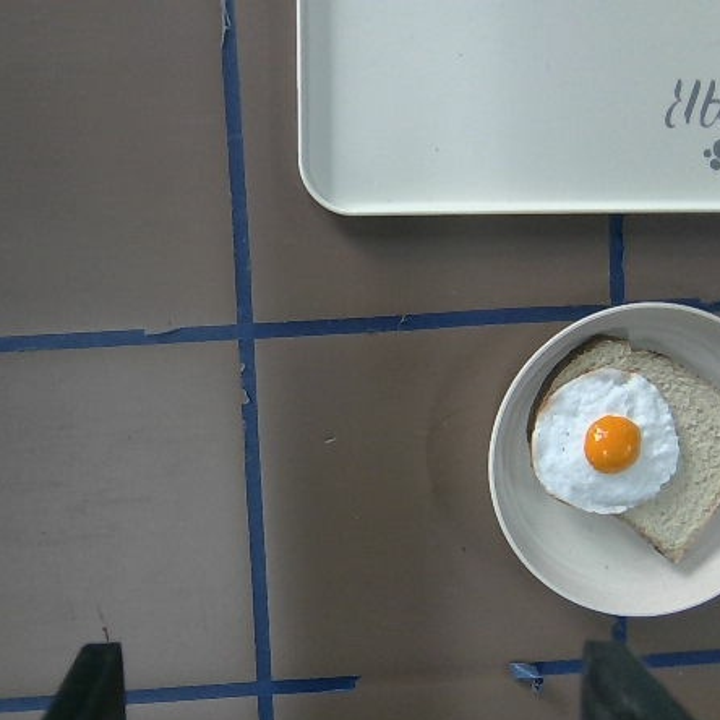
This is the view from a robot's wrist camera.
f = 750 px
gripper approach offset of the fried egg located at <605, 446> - 11.8 in
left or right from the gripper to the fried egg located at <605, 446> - right
